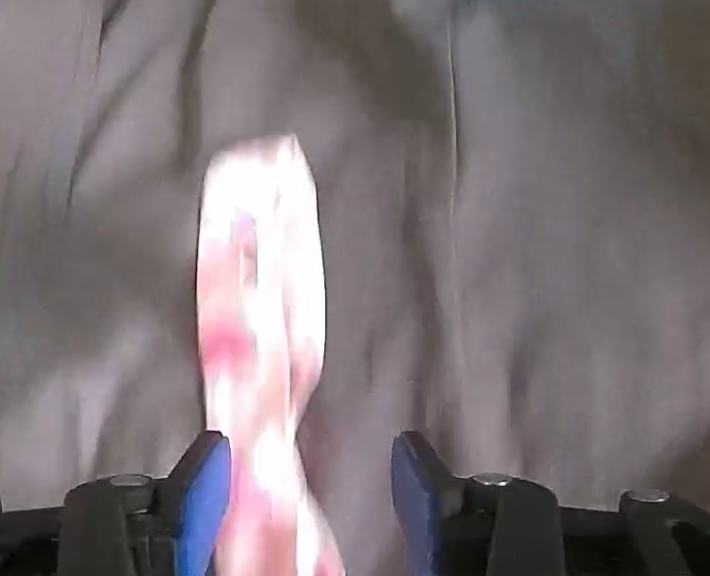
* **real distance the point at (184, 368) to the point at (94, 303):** 0.05 m
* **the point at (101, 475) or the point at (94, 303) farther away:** The point at (94, 303)
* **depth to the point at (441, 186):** 0.22 m
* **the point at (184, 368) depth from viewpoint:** 0.23 m
